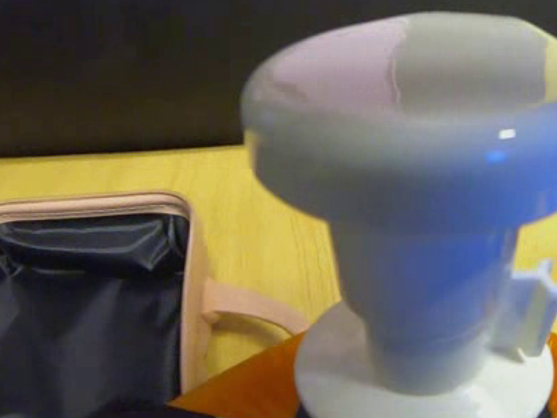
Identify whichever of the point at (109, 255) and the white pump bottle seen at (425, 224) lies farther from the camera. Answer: The point at (109, 255)
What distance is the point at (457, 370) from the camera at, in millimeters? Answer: 72 millimeters
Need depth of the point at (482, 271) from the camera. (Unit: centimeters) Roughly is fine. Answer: 5 centimeters
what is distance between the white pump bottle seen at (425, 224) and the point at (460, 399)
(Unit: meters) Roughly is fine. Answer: 0.06 meters
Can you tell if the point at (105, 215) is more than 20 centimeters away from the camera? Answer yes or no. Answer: Yes
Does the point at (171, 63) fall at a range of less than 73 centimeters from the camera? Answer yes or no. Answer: Yes
